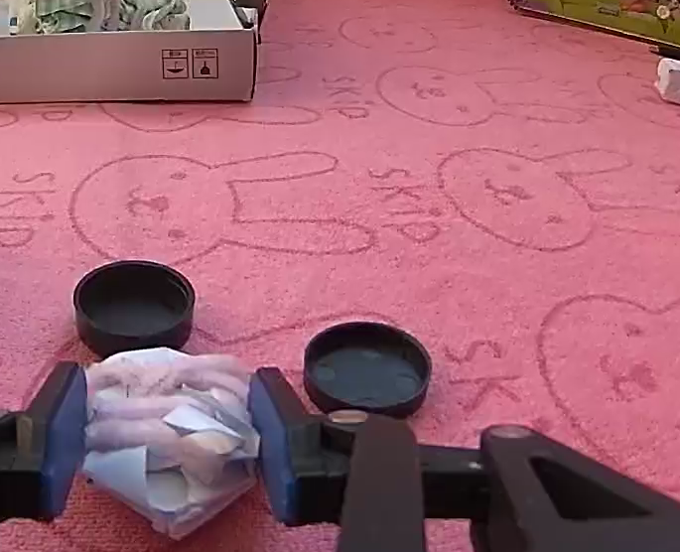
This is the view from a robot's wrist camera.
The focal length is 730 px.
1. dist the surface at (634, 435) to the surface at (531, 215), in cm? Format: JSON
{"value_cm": 10.9}
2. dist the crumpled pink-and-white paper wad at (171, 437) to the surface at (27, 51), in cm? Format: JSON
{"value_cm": 25.6}
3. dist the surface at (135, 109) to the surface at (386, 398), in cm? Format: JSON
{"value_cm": 20.6}
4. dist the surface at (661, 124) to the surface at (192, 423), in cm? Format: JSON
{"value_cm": 32.2}
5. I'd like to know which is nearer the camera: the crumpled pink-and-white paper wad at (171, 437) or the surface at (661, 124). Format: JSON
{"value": "crumpled pink-and-white paper wad at (171, 437)"}
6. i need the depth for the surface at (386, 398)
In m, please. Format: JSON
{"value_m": 0.182}
